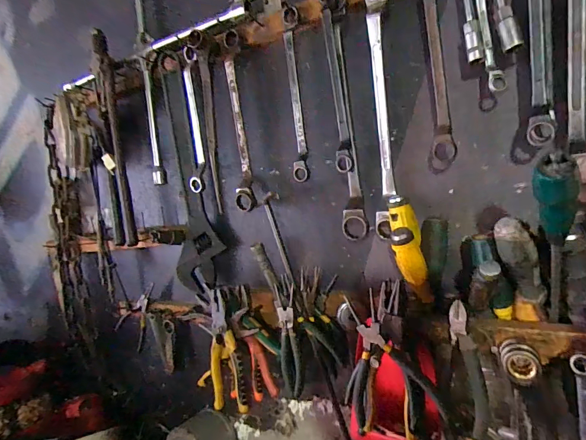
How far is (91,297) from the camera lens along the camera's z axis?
3.031ft

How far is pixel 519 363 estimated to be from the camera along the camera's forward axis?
39.1cm

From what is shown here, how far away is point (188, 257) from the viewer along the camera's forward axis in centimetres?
70.5

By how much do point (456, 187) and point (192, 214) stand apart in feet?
1.483

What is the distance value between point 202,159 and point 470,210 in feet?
1.426

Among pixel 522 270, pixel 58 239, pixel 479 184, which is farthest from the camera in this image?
pixel 58 239

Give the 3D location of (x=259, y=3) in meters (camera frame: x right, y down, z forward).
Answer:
(-0.052, -0.342, 0.585)

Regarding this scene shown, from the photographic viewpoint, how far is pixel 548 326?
0.416 metres

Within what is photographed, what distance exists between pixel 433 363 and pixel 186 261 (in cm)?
46.2

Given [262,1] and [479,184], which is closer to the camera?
[479,184]

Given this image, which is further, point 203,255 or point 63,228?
point 63,228

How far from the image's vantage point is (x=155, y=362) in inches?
33.00

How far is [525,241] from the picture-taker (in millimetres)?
365

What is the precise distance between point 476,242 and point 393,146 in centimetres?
18.2

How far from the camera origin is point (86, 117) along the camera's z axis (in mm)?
741

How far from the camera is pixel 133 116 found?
2.477 feet

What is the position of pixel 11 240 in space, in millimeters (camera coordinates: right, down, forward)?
(-842, 61, 1118)

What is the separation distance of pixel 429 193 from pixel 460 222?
5.7cm

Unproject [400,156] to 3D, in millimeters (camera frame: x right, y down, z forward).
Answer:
(157, -91, 534)

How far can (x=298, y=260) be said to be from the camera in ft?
2.085

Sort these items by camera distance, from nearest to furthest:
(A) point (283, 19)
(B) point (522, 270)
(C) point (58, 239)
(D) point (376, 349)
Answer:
1. (B) point (522, 270)
2. (D) point (376, 349)
3. (A) point (283, 19)
4. (C) point (58, 239)

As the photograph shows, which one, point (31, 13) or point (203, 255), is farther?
point (31, 13)

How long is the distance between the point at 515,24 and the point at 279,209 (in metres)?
0.412
